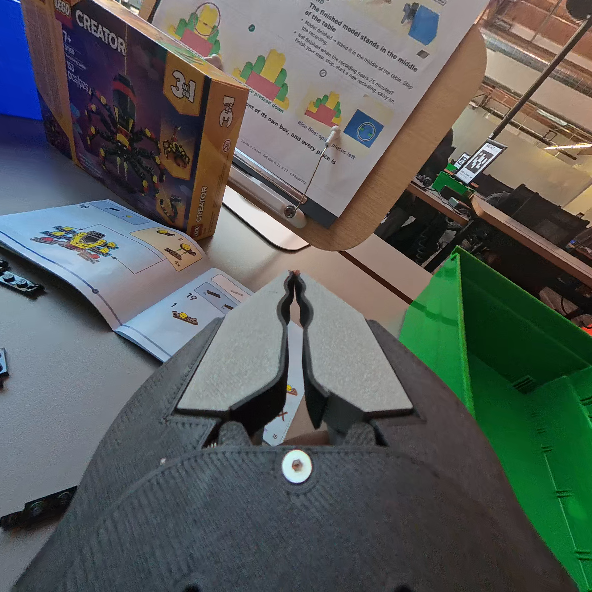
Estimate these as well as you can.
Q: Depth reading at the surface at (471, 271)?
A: 307 millimeters
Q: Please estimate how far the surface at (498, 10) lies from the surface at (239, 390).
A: 7461 millimeters
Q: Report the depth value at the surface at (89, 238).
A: 191 millimeters
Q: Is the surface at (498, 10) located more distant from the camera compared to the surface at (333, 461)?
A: yep
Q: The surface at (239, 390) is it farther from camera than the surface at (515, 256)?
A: nope
